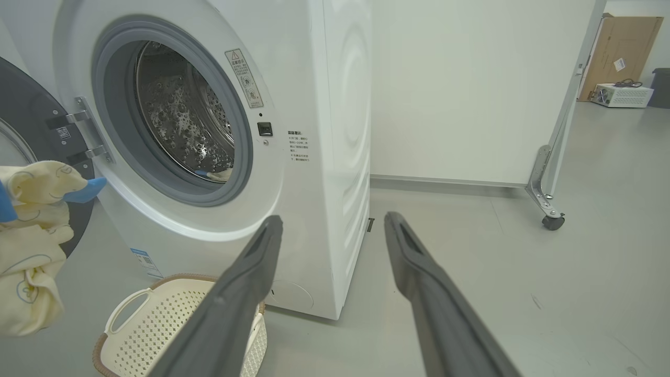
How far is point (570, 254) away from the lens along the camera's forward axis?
0.77 m

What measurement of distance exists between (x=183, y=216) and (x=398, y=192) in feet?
2.73

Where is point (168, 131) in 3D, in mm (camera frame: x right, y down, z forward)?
(-401, -137, 621)

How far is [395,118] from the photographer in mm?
988

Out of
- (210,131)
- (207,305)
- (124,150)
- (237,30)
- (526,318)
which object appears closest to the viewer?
(207,305)

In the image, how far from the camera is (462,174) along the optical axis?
1.04 metres

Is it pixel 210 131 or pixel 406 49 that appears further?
pixel 406 49

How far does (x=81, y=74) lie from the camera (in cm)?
45.3

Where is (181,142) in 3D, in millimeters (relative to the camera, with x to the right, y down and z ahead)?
(-382, -113, 643)

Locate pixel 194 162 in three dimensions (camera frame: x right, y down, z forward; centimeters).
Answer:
(-34.8, -6.3, 64.6)

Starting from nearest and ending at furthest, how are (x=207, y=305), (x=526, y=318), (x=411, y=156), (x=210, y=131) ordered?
(x=207, y=305) → (x=526, y=318) → (x=210, y=131) → (x=411, y=156)

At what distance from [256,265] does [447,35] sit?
97.8 centimetres

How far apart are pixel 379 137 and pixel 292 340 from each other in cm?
75.9

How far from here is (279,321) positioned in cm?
63.6

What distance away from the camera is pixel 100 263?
0.88m

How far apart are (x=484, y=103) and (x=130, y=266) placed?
133.1 centimetres

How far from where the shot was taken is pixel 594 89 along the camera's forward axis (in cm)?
225.2

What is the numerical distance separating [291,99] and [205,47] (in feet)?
0.49

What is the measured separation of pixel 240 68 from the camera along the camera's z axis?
0.37 m

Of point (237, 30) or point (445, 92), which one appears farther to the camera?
point (445, 92)

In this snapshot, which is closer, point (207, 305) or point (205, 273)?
point (207, 305)

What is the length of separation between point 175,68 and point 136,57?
0.18 m

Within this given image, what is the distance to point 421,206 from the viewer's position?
1.03m
